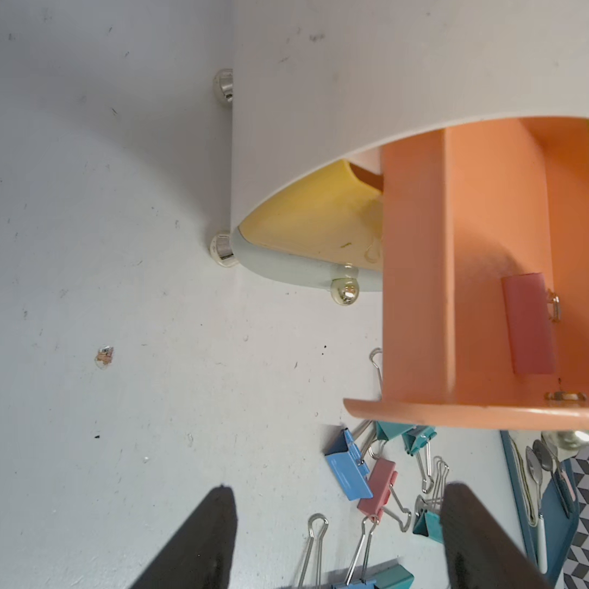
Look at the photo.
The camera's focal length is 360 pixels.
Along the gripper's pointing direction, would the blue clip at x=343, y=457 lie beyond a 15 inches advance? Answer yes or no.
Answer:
No
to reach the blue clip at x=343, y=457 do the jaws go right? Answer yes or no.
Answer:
Yes
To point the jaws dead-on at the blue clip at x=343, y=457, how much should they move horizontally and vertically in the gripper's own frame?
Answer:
Right 0.8 inches and down 7.2 inches
